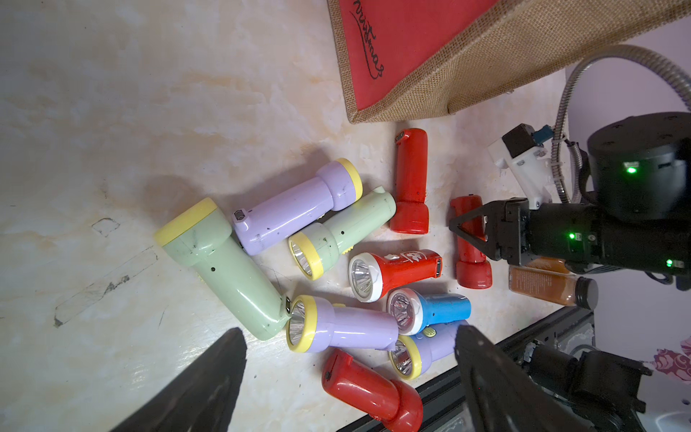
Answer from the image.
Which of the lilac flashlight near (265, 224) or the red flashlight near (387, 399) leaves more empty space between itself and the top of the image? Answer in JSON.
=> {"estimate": "the red flashlight"}
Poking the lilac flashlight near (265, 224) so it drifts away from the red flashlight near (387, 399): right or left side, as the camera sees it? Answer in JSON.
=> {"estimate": "right"}
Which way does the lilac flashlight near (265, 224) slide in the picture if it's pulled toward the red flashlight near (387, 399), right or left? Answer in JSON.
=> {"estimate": "right"}
